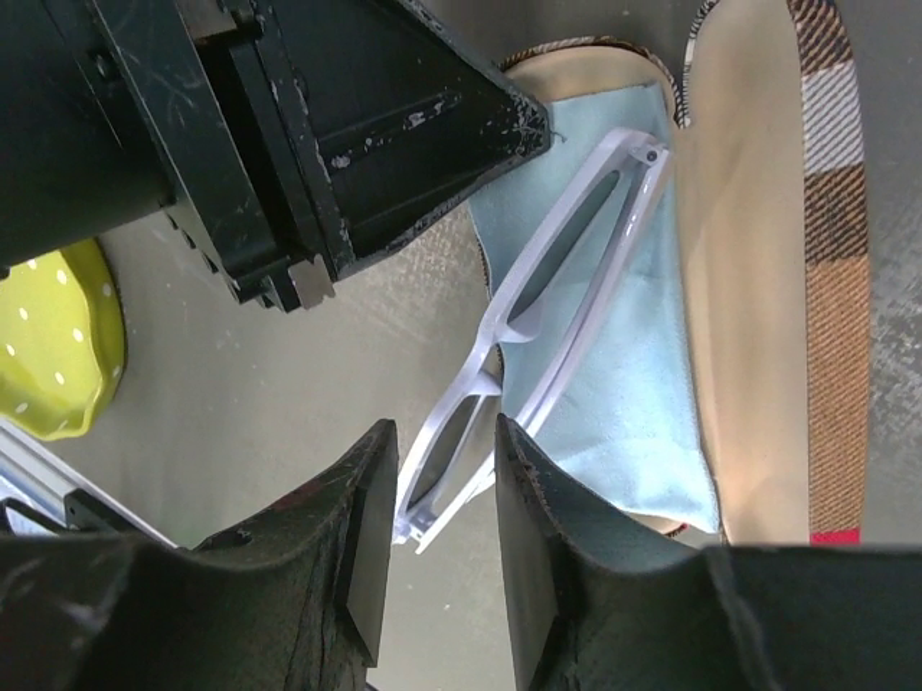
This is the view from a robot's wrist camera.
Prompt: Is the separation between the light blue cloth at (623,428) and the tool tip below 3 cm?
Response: No

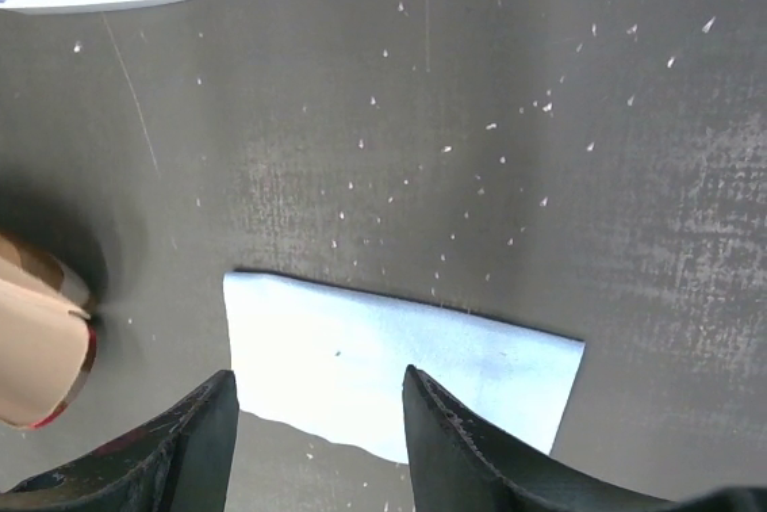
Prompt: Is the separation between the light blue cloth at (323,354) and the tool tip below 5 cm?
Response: No

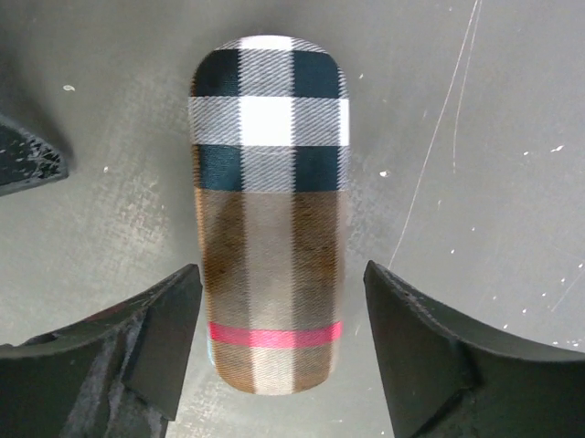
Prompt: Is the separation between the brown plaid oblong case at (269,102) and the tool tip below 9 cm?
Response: Yes

